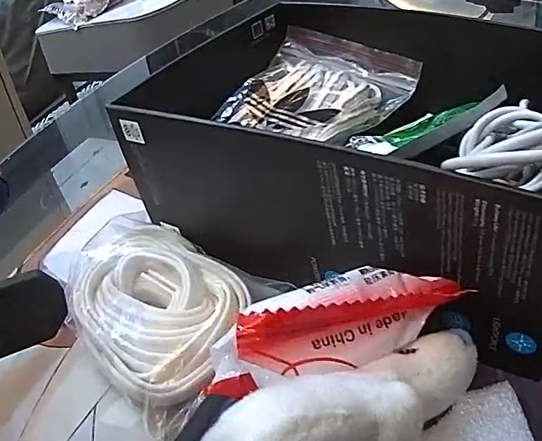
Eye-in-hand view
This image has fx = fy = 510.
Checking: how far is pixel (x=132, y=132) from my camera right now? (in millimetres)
194 mm
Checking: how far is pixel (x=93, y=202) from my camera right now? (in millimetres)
288 mm
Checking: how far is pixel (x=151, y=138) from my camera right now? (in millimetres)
187 mm
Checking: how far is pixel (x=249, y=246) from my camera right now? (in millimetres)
192 mm
